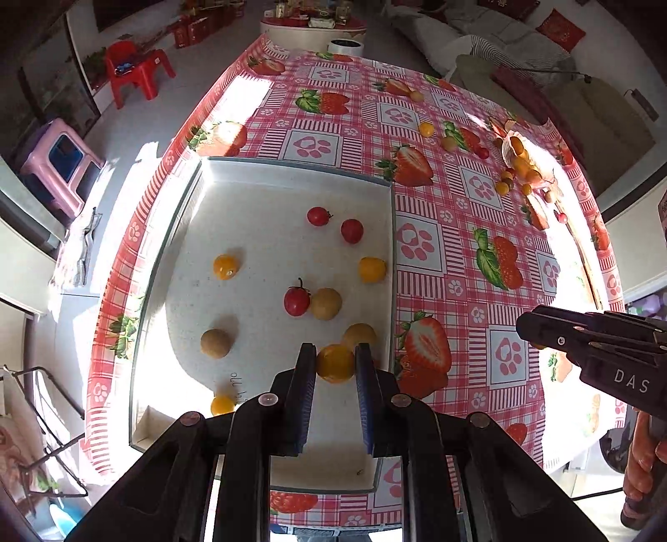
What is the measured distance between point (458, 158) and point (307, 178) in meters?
0.256

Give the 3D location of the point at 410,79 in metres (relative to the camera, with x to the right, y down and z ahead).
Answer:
(0.164, -0.456, 0.417)

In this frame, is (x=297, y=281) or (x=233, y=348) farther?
(x=297, y=281)

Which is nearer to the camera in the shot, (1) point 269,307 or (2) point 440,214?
(1) point 269,307

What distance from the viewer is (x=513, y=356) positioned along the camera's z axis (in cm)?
24.4

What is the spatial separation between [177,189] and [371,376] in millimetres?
274

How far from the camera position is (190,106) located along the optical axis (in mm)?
1057

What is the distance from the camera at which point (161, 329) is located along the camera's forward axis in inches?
7.60

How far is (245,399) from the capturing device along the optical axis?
189mm

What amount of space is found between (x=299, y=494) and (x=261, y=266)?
0.700ft

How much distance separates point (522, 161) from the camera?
12.71 inches

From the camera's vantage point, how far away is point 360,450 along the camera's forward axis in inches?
7.56

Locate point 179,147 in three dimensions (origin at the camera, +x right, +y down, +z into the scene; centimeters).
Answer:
(-18.1, -15.8, 22.5)

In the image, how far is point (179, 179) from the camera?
23.3cm

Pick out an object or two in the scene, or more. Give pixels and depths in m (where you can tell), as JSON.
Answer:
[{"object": "white tray", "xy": [292, 171], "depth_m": 0.243}, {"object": "yellow cherry tomato", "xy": [334, 364], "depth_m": 0.116}, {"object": "red tomato", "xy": [297, 301], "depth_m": 0.207}, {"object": "red chair", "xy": [138, 71]}]

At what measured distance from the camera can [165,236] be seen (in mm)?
193

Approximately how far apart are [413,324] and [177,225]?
248 millimetres

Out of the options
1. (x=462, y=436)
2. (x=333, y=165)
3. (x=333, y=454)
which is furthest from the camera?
(x=333, y=165)
